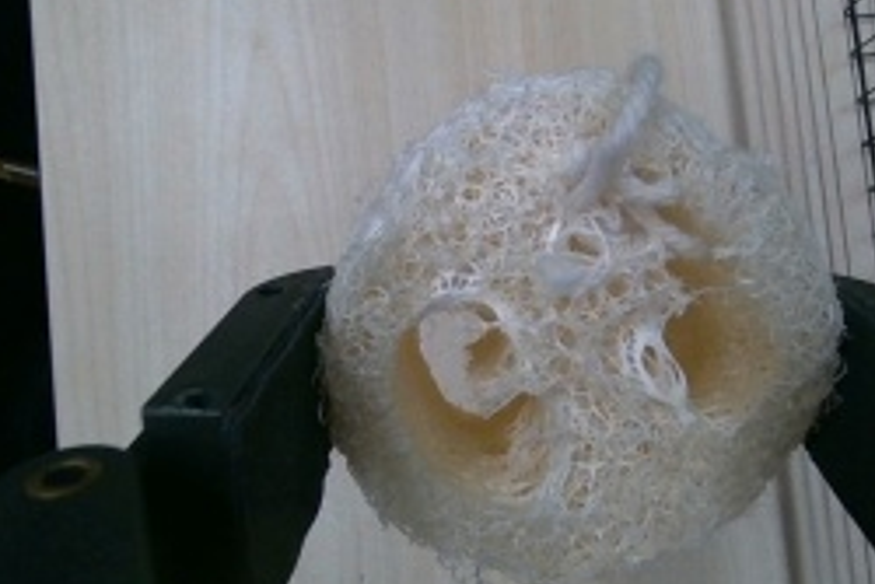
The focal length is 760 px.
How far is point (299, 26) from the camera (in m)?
0.230
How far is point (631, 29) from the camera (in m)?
0.228
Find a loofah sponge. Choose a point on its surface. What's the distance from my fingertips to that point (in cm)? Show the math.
Where the fingertips would meet: at (555, 306), depth ≈ 11.2 cm
Loofah sponge: at (582, 333), depth ≈ 7.3 cm
Forward = object depth - fingertip depth = 7.3 - 11.2 = -3.9 cm
Right of the fingertips ≈ 0.0 cm
Down from the fingertips ≈ 0.0 cm
Total distance = √(forward² + right² + down²) = √((-3.9)² + 0.0² + 0.0²) = 3.9 cm
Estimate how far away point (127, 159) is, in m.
0.228
